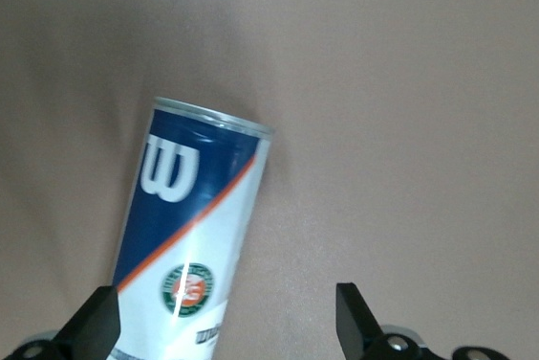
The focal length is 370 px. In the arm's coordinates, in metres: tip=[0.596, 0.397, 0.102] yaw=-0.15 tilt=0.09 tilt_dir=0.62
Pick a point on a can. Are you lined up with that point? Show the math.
Can: pixel (194, 244)
Going straight down, the gripper lands at: (227, 266)
Gap right in the image ~ -0.017 m
Gap up in the image ~ 0.015 m
Image right, in the arm's axes = (cos(yaw), sin(yaw)) = (cos(-0.15), sin(-0.15)) = (0.989, -0.149)
Image up, in the arm's axes = (-sin(yaw), cos(yaw)) = (0.149, 0.989)
Move = gap right * image right + gap up * image up = -0.017 * (0.989, -0.149) + 0.015 * (0.149, 0.989) = (-0.015, 0.017) m
Goal = tip + move = (0.596, 0.397) + (-0.015, 0.017) = (0.581, 0.414) m
Length of the move = sqrt((-0.015)**2 + 0.017**2) = 0.023 m
Lined up (within 0.02 m)? 0.023 >= 0.02, so no
